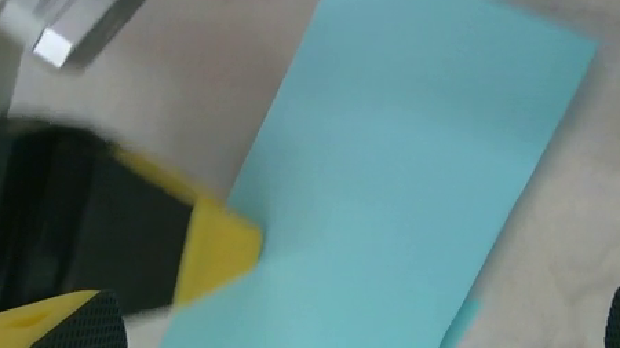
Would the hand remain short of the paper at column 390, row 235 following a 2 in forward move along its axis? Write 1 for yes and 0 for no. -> 1
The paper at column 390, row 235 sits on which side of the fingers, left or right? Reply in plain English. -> The paper at column 390, row 235? right.
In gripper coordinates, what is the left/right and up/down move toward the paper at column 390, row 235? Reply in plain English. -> Move 0.4 in to the right and 2.2 in down.
